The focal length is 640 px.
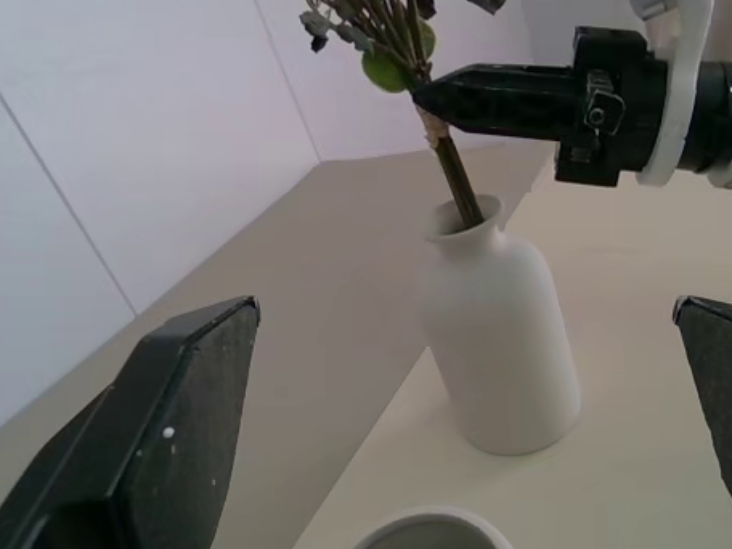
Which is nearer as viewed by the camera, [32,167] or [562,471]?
[562,471]

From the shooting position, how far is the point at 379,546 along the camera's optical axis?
18.3 cm

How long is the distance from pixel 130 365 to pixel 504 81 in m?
0.229

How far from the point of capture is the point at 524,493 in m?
0.338

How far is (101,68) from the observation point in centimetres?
71.0

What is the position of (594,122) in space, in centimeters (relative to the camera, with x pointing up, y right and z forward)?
(6.4, 9.6, 25.9)

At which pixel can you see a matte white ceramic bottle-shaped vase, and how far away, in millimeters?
(501,349), 333 millimeters

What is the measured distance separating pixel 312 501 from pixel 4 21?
21.80 inches

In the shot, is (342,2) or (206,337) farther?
(342,2)

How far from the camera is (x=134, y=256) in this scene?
733 millimetres

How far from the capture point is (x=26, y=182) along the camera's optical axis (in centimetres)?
64.0

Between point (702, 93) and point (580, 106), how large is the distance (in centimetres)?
5.1

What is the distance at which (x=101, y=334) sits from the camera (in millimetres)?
698

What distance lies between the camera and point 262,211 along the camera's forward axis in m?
0.890

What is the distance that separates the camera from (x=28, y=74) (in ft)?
2.119

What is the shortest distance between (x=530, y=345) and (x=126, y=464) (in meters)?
0.299

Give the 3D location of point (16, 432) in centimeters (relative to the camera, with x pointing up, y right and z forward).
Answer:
(-14.4, -31.6, 58.9)

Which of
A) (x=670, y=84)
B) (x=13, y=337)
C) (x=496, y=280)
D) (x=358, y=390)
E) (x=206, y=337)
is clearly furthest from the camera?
(x=13, y=337)
